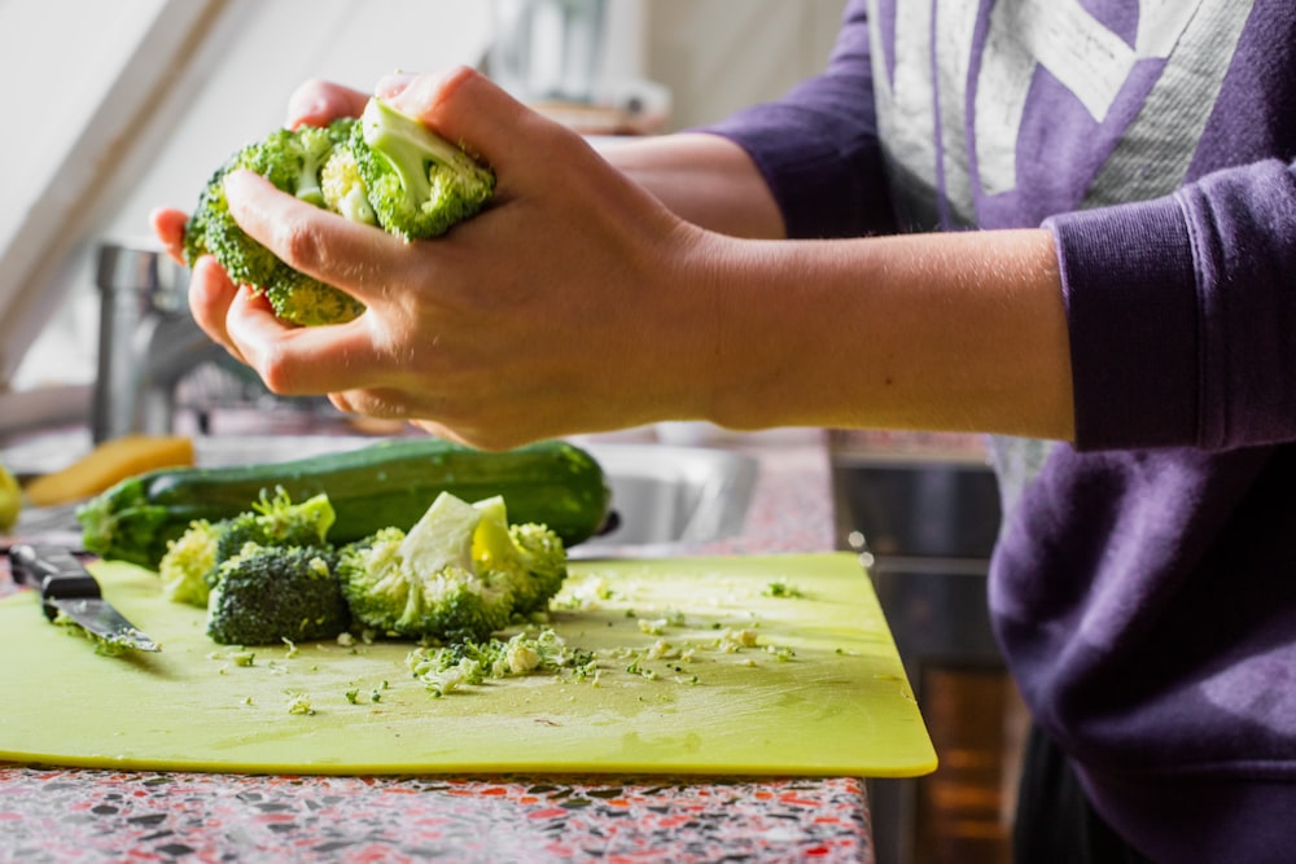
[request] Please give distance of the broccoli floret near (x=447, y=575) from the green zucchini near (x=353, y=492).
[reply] ~14.5 cm.
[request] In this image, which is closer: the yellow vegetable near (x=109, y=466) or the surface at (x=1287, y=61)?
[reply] The surface at (x=1287, y=61).
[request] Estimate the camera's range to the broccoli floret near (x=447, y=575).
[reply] ~69.6 cm.
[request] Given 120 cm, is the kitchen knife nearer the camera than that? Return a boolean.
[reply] True
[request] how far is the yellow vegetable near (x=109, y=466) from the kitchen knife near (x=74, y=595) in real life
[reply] ~25.8 cm.
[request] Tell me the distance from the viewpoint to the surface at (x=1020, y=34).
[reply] ~75.1 cm.
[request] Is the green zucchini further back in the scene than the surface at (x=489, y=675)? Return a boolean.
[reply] True
